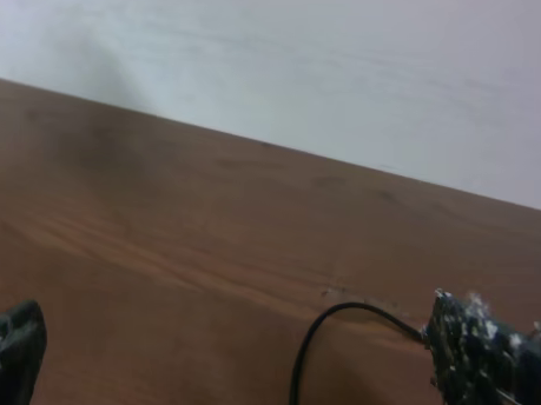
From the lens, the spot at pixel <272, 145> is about 614 mm away.
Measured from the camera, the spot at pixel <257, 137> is 610 mm away.
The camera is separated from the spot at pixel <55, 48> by 583 mm.
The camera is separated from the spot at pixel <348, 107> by 569 mm.
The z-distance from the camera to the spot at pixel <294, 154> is 600 mm.
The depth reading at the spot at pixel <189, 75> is 576 mm.
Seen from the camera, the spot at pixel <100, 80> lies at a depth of 598 mm.
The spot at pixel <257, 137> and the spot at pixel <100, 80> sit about 274 mm from each other.
